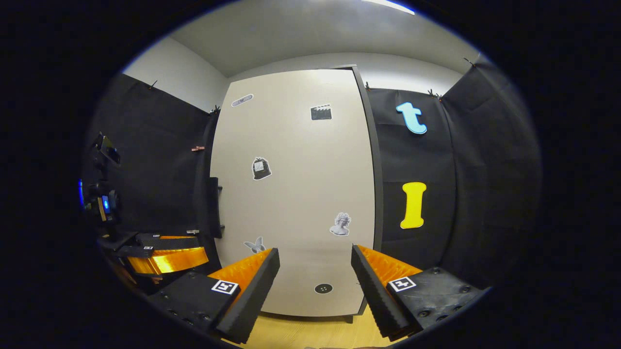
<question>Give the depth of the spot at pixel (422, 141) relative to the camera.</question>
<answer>72.2 centimeters</answer>
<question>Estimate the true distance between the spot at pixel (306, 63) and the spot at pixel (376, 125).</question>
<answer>106.6 centimeters</answer>
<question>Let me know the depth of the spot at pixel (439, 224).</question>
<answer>64.7 centimeters</answer>
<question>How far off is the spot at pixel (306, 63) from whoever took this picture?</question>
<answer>112.9 centimeters</answer>
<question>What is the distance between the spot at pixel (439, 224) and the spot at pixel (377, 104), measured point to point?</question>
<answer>90.5 centimeters</answer>
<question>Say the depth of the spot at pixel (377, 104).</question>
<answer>80.4 centimeters</answer>
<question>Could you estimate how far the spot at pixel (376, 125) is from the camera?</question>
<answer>79.1 centimeters</answer>
